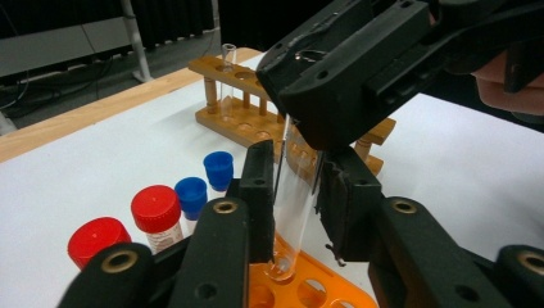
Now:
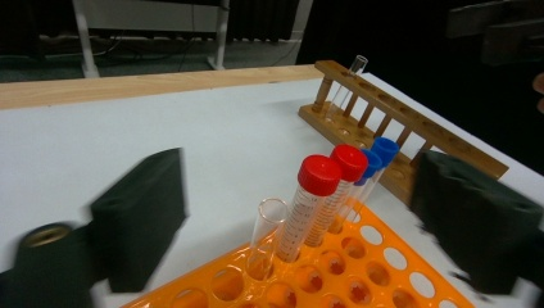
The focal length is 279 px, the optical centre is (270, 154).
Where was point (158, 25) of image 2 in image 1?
[63, 55]
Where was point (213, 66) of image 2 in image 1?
[141, 79]
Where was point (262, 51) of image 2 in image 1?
[189, 49]
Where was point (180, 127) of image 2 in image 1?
[54, 184]
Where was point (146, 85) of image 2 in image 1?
[19, 142]
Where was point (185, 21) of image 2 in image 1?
[92, 42]
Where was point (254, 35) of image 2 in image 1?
[176, 34]
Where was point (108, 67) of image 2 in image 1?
[25, 115]
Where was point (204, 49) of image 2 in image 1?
[129, 64]
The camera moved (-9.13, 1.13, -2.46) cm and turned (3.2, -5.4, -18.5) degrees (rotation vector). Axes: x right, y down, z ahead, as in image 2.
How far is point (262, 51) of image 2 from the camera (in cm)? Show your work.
In image 1: (189, 49)
Lens distortion: small
With the camera's turn undone = (189, 49) rotated by (-3.2, 5.4, 18.5) degrees = (251, 53)
Parallax in x = 251 - 262 = -11 px
Pixels from centre = 251 - 270 = -19 px
Depth = (focal length * move right - pixels from centre * move ahead) / parallax = (279 * (-9.13) - (-19) * (-2.46)) / (-11) = (-2547.27 - 46.74) / (-11) = -2594.01 / (-11) = 235.8 cm
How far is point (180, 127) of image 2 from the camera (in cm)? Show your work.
In image 1: (54, 184)
Lens distortion: small
With the camera's turn undone = (54, 184) rotated by (-3.2, 5.4, 18.5) degrees = (92, 135)
Parallax in x = 92 - 180 = -88 px
Pixels from centre = 92 - 270 = -178 px
Depth = (focal length * move right - pixels from centre * move ahead) / parallax = (279 * (-9.13) - (-178) * (-2.46)) / (-88) = (-2547.27 - 437.88) / (-88) = -2985.15 / (-88) = 33.9 cm
